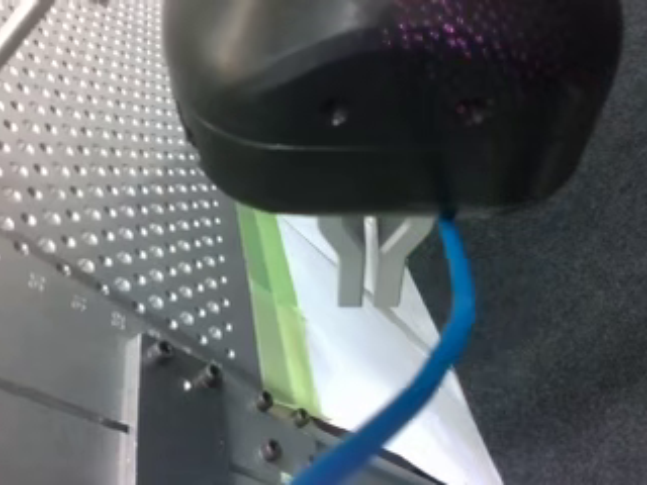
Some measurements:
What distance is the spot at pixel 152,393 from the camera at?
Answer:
10.4in
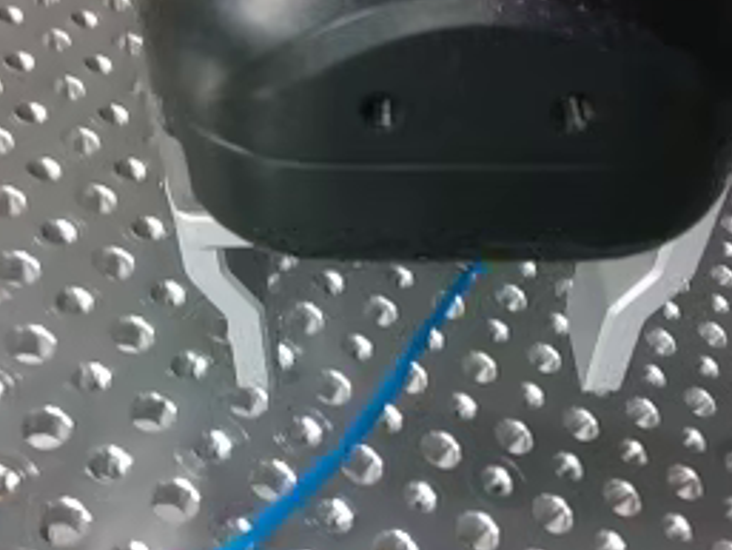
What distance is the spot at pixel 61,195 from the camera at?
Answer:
8.0in
